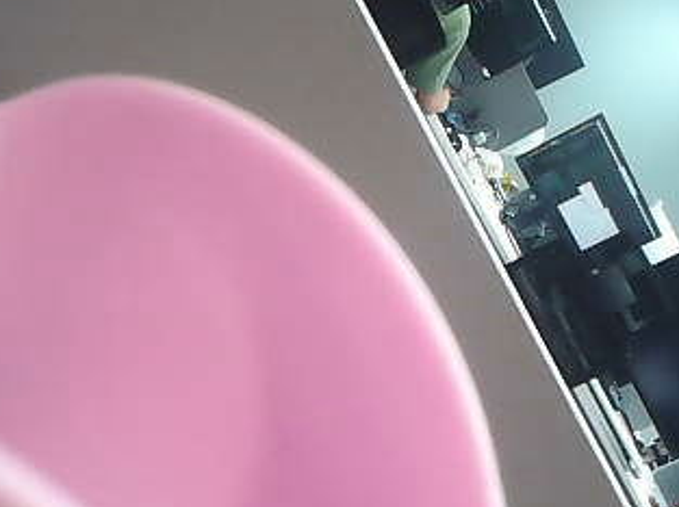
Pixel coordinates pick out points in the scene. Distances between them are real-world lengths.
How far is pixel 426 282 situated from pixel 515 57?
2992mm

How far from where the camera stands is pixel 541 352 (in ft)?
1.956

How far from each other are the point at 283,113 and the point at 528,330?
19.9 cm

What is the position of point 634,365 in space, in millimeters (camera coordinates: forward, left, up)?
(3223, -978, -371)

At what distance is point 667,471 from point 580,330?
73.2 centimetres

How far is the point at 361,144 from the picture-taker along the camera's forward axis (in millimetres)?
591

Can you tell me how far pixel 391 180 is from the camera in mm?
592

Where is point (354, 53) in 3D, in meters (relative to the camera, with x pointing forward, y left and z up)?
(0.579, -0.009, 0.118)

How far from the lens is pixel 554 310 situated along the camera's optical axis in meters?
3.157

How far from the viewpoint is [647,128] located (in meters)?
5.031

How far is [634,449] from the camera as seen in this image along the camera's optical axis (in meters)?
3.323

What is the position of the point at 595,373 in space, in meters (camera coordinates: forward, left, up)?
(3.103, -0.816, -0.384)

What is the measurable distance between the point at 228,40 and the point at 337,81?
0.070 m

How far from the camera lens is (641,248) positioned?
3.264m

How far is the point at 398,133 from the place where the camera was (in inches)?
23.03

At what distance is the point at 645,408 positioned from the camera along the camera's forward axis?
326.6 centimetres

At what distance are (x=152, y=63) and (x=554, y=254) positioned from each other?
2.698 meters

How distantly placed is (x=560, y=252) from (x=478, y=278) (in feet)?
8.728
